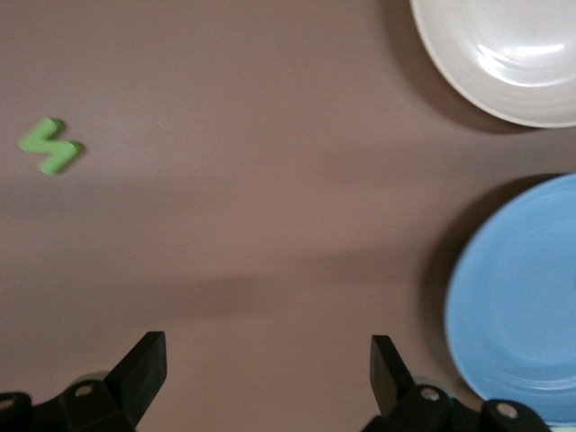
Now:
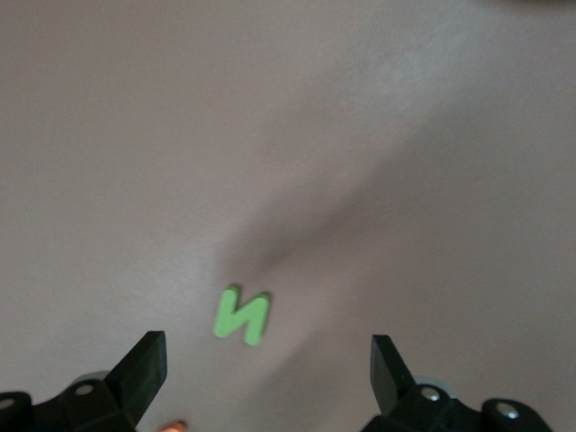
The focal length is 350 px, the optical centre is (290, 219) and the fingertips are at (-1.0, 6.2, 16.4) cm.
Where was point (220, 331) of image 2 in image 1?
[24, 146]
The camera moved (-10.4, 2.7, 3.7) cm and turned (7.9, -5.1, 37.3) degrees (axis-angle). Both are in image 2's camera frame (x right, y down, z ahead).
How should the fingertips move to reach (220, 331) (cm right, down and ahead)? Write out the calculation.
In image 1: (24, 146)
Lens distortion: small
With the camera's turn undone = (24, 146) rotated by (-7.9, 5.1, -37.3) degrees = (90, 352)
Shift in x = 90 - 220 = -130 px
Pixels from centre = 90 - 290 = -200 px
Depth = (focal length * move right - pixels from centre * move ahead) / shift = (350 * (-10.4) - (-200) * 3.7) / (-130) = (-3640 - (-740)) / (-130) = -2900 / (-130) = 22.3 cm
Right of the camera = (x - centre x) * depth / focal length = (220 - 290) * 22.3 / 350 = -4.5 cm
Down from the camera = (y - centre y) * depth / focal length = (331 - 219) * 22.3 / 350 = 7.1 cm
Offset = (right, down, depth) - fingertips = (-4.5, 7.1, 22.3) - (-1.0, 6.2, 16.4) = (-3.5, 0.9, 5.9) cm
Between the fingers? no
